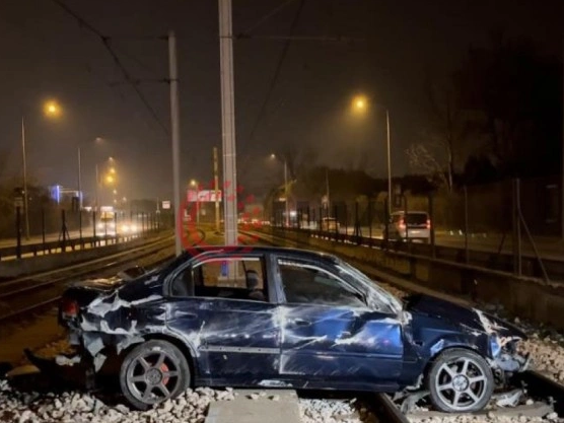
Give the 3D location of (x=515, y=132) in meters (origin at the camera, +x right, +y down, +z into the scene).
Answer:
(17.32, -5.86, 53.75)

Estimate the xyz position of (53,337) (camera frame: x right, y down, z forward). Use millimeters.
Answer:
(-3936, 2166, 12552)

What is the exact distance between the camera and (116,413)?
6890mm

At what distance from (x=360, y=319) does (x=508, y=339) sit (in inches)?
64.9

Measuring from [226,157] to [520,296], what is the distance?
7553 millimetres

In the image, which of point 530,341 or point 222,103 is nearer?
point 530,341

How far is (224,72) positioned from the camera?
677 inches

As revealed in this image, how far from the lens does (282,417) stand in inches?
252

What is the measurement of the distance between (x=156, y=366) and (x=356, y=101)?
32.0 meters

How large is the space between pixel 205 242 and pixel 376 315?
136 ft

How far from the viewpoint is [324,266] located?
7416 millimetres

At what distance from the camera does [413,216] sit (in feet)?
119

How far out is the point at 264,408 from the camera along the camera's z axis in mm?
6694

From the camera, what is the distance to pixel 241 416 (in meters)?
6.46

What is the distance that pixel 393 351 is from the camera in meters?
7.11

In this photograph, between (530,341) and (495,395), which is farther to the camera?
(530,341)

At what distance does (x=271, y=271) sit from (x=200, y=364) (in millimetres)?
1173

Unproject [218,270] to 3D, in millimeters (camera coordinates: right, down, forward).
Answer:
(-1516, 1409, 17411)

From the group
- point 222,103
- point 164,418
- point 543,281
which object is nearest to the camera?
point 164,418

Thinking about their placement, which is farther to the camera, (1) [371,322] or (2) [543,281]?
(2) [543,281]

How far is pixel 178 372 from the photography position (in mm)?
7070

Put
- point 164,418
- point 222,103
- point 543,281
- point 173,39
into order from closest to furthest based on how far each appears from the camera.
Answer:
point 164,418, point 543,281, point 222,103, point 173,39

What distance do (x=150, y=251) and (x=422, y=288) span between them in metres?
31.7
